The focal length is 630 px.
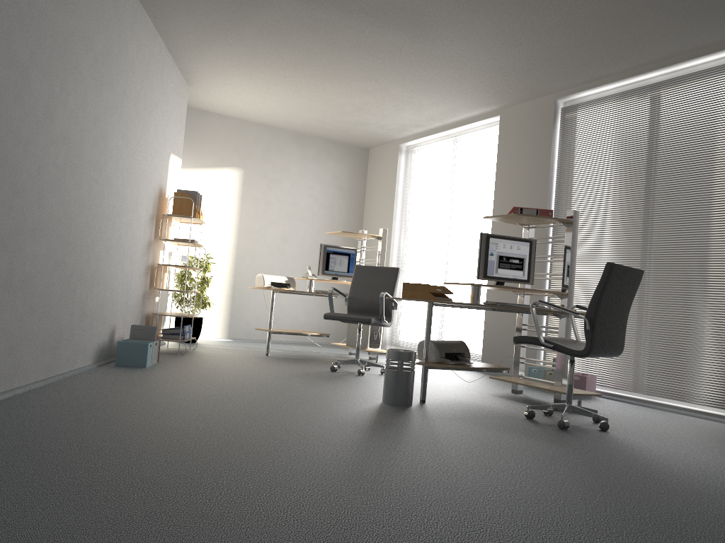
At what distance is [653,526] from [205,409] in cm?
234

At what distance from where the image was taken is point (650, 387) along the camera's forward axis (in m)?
5.35

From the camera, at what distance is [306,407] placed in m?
3.87

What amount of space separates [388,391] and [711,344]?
268 cm

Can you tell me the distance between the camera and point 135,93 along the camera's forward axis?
17.3 ft

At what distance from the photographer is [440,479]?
8.24 feet

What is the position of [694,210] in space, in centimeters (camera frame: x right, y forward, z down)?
(273, 517, -50)

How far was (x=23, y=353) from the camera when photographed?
3.61m

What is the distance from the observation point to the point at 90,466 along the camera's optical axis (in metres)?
2.29

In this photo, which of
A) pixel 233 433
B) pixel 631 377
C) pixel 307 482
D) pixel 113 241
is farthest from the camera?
pixel 631 377

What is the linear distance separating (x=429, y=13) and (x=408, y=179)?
3.83 metres

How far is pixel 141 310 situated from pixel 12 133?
3.07m

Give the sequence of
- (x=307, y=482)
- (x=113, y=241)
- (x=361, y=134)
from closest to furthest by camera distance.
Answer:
1. (x=307, y=482)
2. (x=113, y=241)
3. (x=361, y=134)

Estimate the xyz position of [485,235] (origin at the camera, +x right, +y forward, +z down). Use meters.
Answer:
(0.98, 5.01, -0.29)

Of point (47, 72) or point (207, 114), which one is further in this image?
point (207, 114)

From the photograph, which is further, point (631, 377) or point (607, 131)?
point (607, 131)

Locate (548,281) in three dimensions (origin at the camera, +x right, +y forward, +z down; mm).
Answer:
(1908, 6446, 98)

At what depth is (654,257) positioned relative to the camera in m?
5.43

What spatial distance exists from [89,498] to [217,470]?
51cm

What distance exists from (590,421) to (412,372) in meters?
1.25

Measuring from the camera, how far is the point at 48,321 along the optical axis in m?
3.92

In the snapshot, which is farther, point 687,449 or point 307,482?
point 687,449

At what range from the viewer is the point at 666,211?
5.38 metres
